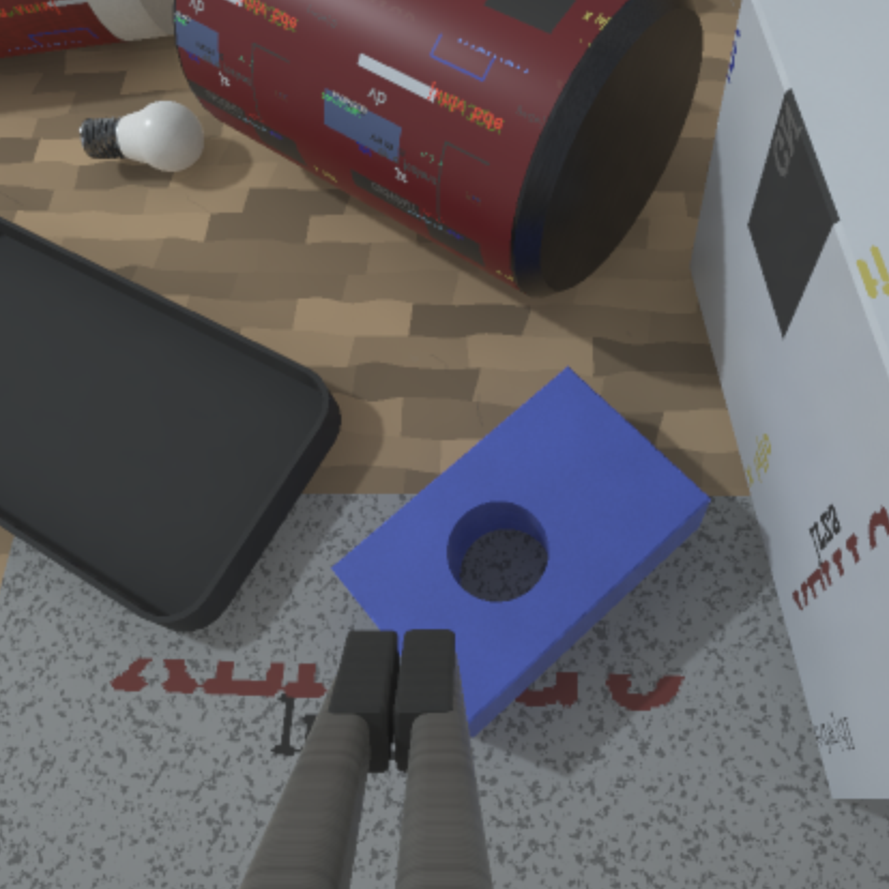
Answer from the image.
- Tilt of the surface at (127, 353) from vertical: 90°
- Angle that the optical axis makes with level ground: 67°
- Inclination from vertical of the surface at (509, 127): 47°
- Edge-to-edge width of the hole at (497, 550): 2 centimetres
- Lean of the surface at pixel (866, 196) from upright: 90°
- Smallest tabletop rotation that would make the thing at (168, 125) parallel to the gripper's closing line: 5°
